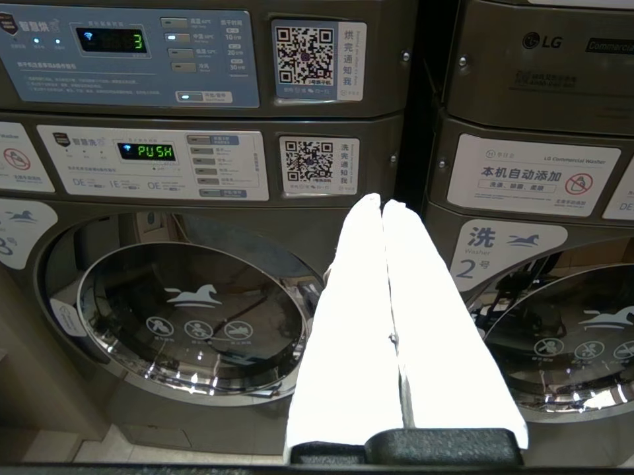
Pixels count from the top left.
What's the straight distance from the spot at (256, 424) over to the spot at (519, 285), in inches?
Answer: 27.1 inches
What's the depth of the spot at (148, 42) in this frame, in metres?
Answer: Looks like 0.471 metres.
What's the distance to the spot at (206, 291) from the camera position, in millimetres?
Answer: 773 millimetres from the camera.
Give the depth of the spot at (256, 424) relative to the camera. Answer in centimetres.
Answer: Maybe 102.4 centimetres.
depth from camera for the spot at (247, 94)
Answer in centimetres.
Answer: 50.3 centimetres, roughly.
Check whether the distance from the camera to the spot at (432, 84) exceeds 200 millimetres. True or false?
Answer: true
